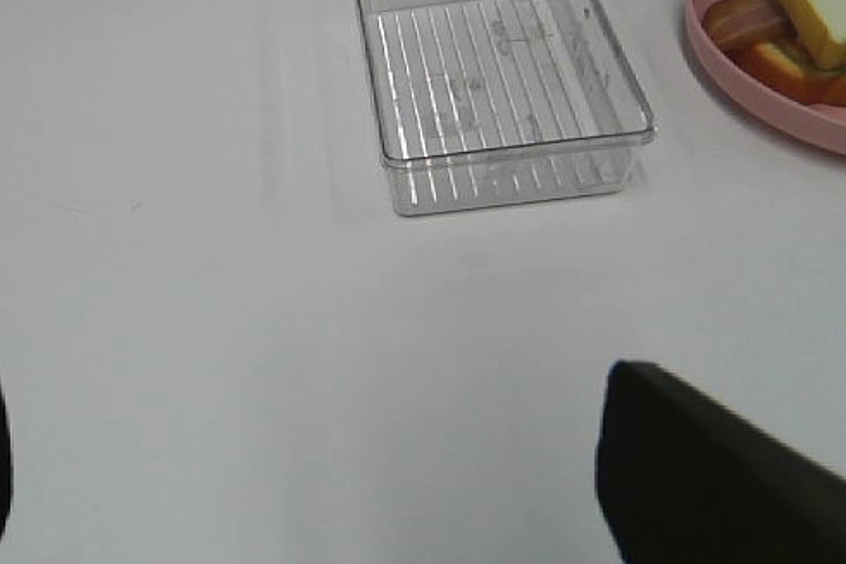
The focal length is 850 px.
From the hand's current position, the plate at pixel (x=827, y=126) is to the right.
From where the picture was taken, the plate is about 0.43 metres away.
